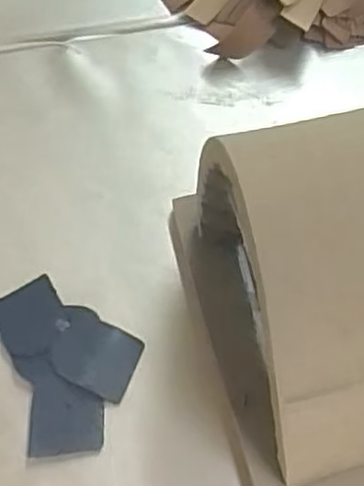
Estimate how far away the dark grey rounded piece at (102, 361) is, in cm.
26.7
